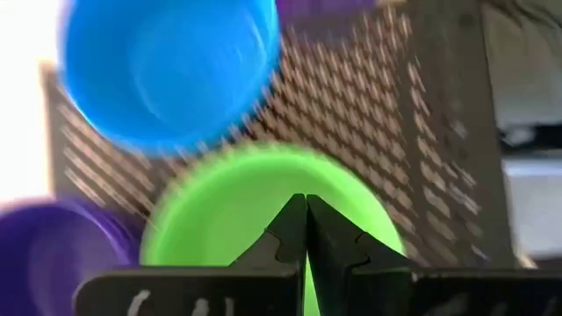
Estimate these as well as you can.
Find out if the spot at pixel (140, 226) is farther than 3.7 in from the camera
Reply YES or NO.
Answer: YES
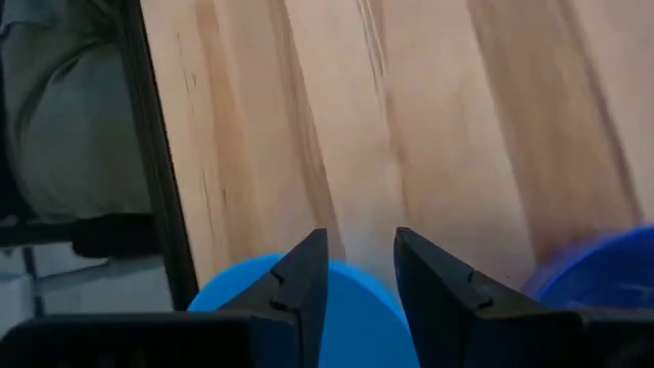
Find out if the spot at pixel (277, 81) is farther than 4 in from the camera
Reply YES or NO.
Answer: YES
